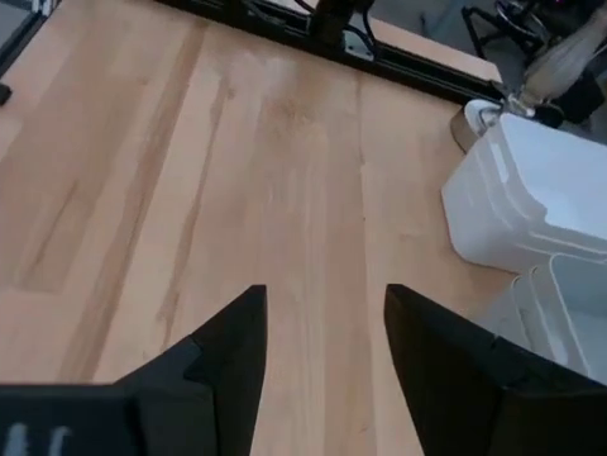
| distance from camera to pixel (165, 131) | 17.8 in |
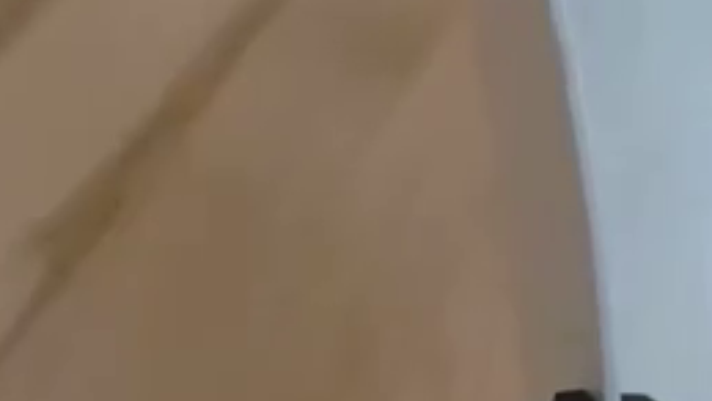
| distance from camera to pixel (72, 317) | 9.4 in |
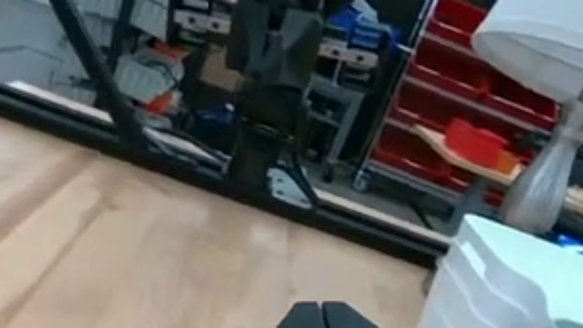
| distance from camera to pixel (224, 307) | 19.3 in |
